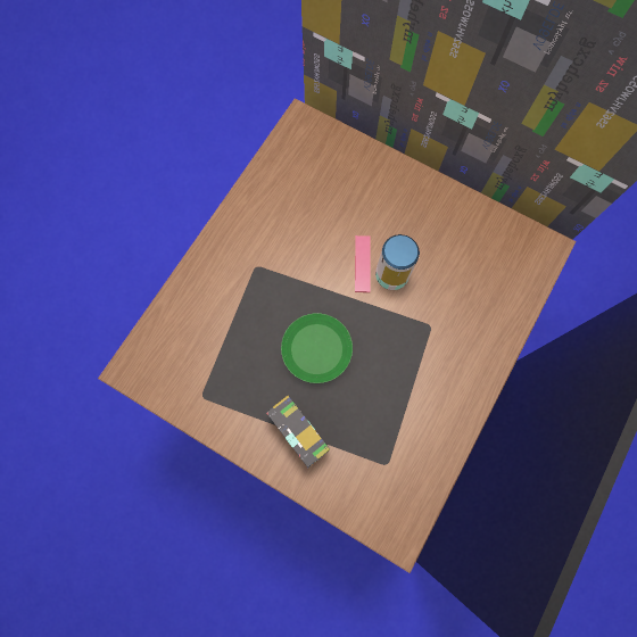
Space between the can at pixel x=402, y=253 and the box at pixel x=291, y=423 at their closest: 0.28 m
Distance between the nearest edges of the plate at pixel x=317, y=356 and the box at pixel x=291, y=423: 0.04 m
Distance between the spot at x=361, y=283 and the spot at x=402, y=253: 0.13 m
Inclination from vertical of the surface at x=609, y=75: 0°
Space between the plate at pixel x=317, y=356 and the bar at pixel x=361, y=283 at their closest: 0.07 m
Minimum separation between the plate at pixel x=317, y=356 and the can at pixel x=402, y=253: 0.11 m
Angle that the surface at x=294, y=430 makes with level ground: 0°
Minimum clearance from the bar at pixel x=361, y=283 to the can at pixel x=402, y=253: 0.01 m
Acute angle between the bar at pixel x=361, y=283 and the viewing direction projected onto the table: 1°
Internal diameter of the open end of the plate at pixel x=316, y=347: 0.13 m
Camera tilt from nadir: 16°
